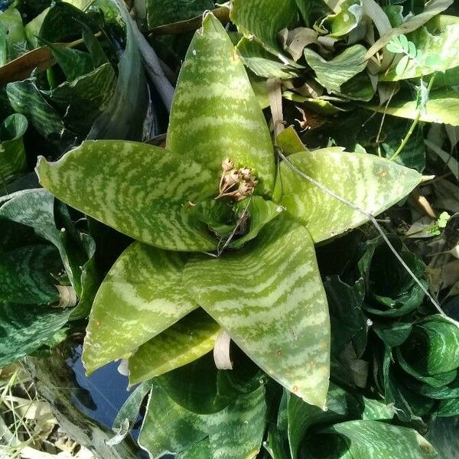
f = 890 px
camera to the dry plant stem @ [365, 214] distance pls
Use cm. approximately 56.4 centimeters
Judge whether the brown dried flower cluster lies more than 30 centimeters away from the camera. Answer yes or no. yes
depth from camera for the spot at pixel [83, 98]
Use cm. approximately 63.7 centimeters
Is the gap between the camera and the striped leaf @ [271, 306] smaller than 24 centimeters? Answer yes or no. no
